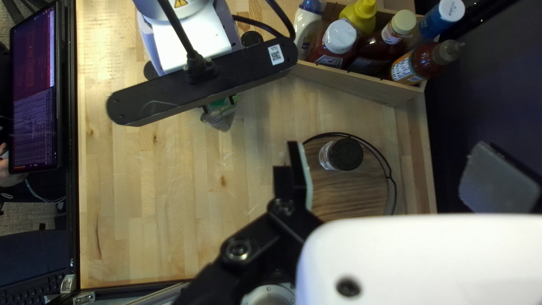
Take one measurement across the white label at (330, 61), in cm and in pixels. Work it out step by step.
Real size: about 4.8 cm
Opposite edges: (317, 59), (341, 63)
Size in the image = sqrt((341 - 317)^2 + (63 - 59)^2) = 24 px
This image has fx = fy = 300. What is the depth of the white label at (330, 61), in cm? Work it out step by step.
Distance from the camera = focal length * real size / size in the image = 300 * 4.8 / 24 = 60.0 cm
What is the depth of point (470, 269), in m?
0.066
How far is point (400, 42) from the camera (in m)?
0.513
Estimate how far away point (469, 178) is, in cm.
14.6
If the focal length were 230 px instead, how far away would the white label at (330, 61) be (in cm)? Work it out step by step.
Distance from the camera = focal length * real size / size in the image = 230 * 4.8 / 24 = 46.0 cm
